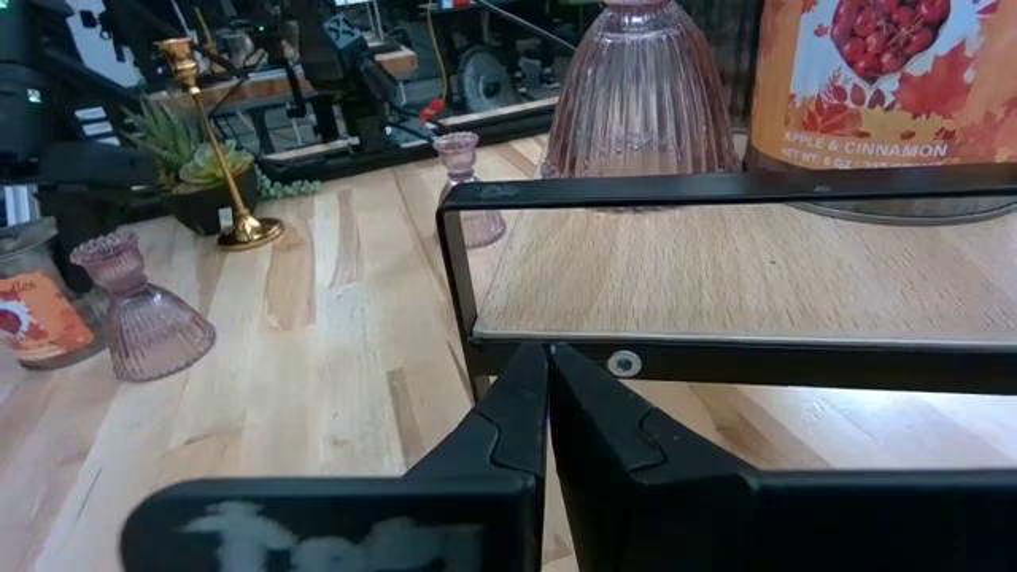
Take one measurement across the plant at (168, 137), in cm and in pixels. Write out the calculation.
Actual span: about 8.2 cm
Edges: (141, 99), (186, 161)
Span in the image = sqrt((186 - 141)^2 + (161 - 99)^2) = 77 px
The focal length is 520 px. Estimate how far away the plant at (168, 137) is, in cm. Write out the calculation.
Distance = focal length * actual span / span in the image = 520 * 8.2 / 77 = 55.4 cm
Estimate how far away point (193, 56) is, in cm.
45.2
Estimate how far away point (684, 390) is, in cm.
29.3
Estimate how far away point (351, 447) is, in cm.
28.5
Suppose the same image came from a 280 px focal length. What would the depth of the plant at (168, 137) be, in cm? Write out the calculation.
Distance = focal length * actual span / span in the image = 280 * 8.2 / 77 = 29.8 cm
